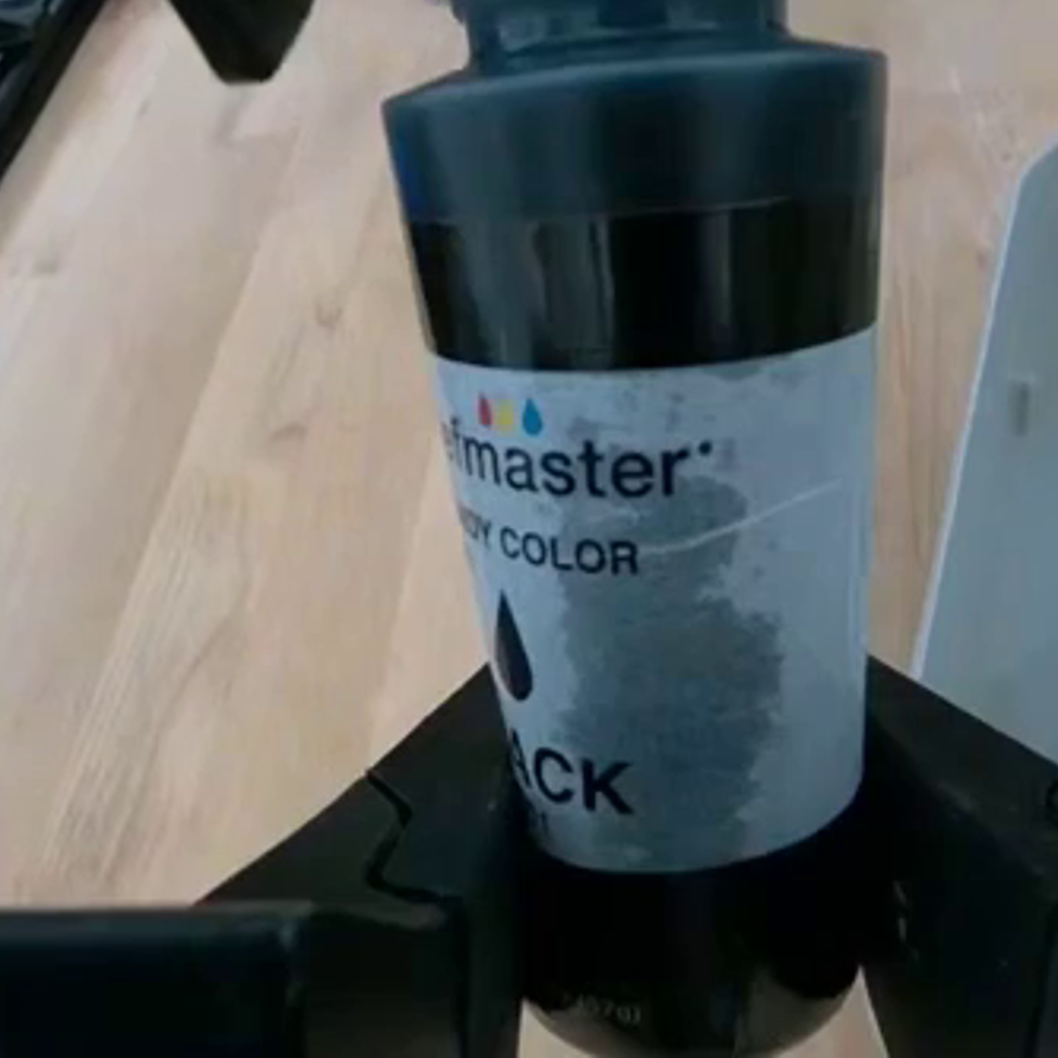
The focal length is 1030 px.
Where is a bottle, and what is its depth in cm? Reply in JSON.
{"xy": [638, 159], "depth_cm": 5.8}
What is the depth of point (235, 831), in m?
0.264
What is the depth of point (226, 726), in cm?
28.3
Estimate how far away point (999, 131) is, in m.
0.326
